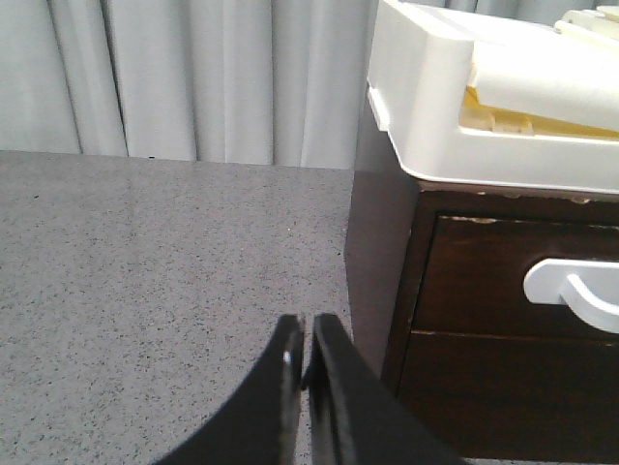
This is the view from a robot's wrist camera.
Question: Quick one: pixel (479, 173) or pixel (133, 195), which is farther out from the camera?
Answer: Pixel (133, 195).

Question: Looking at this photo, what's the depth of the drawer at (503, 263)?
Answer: Roughly 10.6 inches.

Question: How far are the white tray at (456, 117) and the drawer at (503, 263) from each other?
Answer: Roughly 3.4 inches.

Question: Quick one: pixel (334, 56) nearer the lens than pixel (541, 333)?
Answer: No.

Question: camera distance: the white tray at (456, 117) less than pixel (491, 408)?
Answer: Yes.

